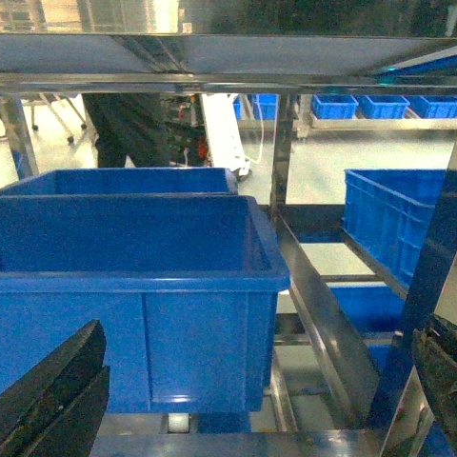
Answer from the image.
Prompt: How far forward is the blue box at x=5, y=319, measured from the fingertips along where the gripper points?
Response: 200 millimetres

Prompt: The gripper must shift which way to line up with the blue box at x=5, y=319, left or right?
Response: left

